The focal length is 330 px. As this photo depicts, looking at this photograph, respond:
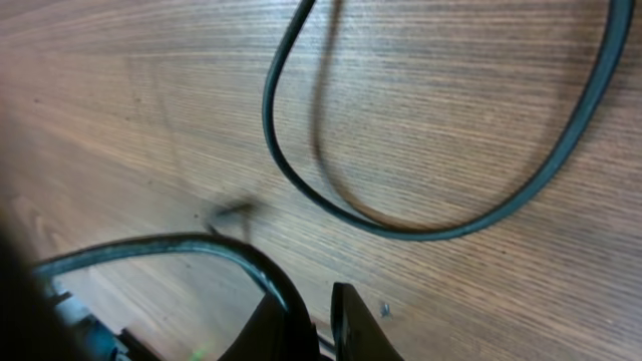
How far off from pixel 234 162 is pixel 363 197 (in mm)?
97

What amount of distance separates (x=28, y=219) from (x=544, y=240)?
2.857ft

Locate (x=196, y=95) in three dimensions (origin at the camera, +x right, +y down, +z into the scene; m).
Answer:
(-0.081, -0.056, 0.217)

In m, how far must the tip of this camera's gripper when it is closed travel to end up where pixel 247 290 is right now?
0.196

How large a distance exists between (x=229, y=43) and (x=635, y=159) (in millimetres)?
187

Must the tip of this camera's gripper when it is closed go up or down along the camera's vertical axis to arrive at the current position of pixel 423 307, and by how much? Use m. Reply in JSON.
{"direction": "down", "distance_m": 0.034}

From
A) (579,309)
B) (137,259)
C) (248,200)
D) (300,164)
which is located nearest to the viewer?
(579,309)

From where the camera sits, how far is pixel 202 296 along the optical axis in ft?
1.076

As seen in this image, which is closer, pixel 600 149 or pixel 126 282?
pixel 600 149

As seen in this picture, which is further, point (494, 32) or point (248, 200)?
point (248, 200)

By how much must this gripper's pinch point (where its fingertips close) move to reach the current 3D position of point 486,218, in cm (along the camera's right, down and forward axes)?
(7.2, -1.9, 4.3)

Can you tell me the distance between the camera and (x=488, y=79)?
4.72 inches

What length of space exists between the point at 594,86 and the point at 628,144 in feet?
0.073

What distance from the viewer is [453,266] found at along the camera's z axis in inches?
6.15

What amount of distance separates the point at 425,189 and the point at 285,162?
79 millimetres

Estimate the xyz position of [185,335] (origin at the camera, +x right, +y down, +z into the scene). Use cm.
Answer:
(-16.4, 19.2, 39.9)

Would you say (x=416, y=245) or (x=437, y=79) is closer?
(x=437, y=79)

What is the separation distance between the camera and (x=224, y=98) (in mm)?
203

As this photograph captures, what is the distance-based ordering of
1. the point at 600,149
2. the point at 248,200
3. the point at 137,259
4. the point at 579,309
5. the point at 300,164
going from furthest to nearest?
the point at 137,259 > the point at 248,200 > the point at 300,164 > the point at 579,309 > the point at 600,149

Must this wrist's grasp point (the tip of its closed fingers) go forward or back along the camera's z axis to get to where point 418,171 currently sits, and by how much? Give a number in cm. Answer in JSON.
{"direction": "forward", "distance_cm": 5.4}

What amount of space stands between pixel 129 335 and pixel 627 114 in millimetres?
670

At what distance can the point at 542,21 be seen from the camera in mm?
105

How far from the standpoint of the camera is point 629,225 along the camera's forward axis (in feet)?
0.368

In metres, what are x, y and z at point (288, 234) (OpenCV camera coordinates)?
(-0.019, 0.036, 0.216)

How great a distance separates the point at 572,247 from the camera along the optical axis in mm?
124

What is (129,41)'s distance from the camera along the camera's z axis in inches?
9.32

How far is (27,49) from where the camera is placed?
1.137ft
